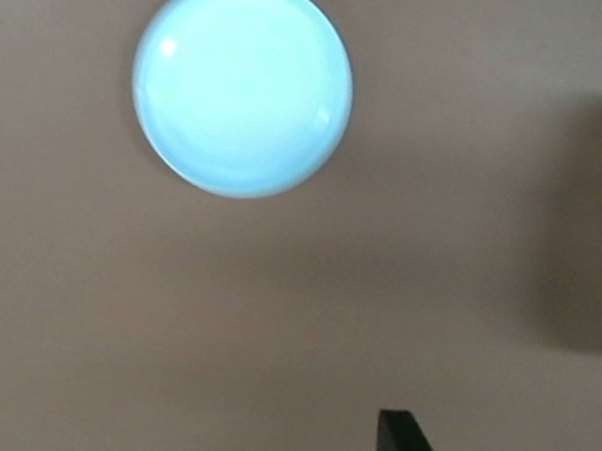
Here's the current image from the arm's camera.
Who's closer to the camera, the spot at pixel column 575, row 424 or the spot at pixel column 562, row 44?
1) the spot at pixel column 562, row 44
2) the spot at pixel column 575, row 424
1) the spot at pixel column 562, row 44
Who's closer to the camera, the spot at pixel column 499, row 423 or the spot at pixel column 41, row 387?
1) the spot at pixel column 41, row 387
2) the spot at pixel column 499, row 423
1) the spot at pixel column 41, row 387
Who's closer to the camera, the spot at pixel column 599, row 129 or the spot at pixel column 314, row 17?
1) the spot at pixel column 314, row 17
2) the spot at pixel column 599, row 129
1) the spot at pixel column 314, row 17
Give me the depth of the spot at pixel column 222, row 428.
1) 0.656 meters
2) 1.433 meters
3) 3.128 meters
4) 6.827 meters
1) 0.656 meters
